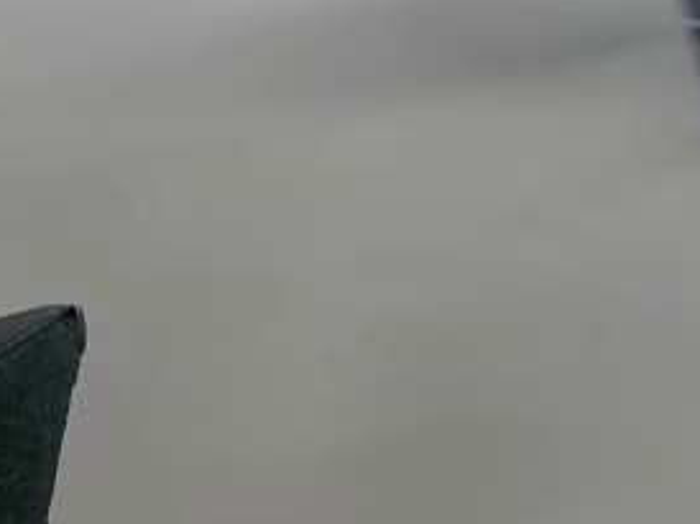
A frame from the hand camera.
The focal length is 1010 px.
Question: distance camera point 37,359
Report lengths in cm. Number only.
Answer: 8.9

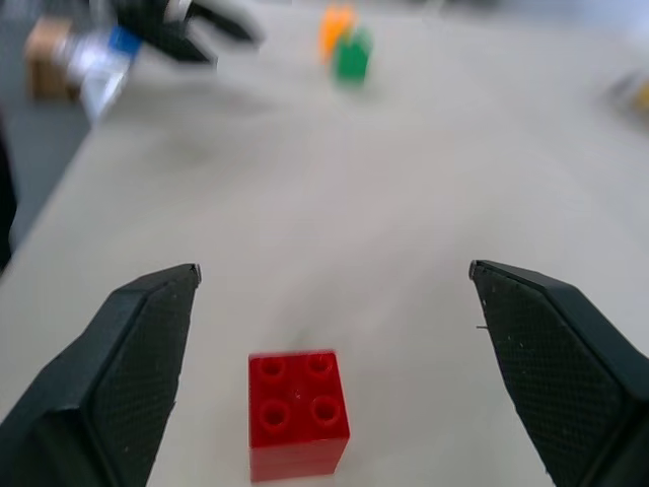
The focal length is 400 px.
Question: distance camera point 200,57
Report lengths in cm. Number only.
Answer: 30.2

